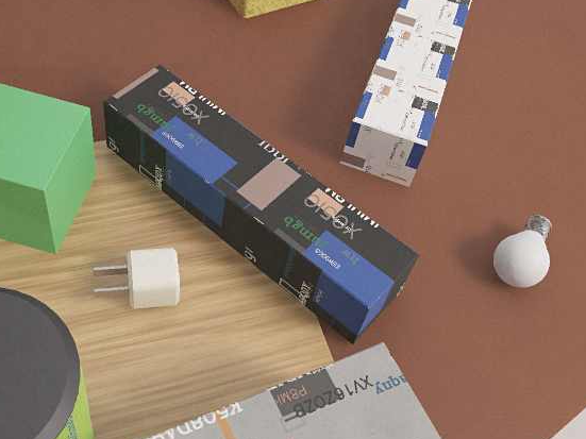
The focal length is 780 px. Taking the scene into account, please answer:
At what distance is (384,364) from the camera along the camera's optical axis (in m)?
0.329

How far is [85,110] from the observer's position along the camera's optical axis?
0.402 meters

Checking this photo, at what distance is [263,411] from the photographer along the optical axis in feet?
1.014

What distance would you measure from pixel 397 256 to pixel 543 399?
0.108 m

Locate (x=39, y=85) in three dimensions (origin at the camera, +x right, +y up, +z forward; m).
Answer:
(-0.161, 0.085, 0.486)

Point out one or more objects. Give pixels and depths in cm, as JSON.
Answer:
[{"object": "box", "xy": [258, 201], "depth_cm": 40.6}, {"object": "plug", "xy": [146, 279], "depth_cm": 38.8}, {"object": "bulb", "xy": [524, 254], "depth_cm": 42.8}]

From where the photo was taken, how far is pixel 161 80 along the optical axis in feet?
1.463

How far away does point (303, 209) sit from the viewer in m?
0.407

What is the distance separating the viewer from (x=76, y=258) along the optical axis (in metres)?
0.417

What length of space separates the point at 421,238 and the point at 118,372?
0.190 metres

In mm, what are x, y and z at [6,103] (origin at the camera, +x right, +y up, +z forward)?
(-149, 60, 397)

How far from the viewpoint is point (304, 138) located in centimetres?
49.2

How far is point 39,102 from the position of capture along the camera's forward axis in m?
0.401

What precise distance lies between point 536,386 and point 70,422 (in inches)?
9.96
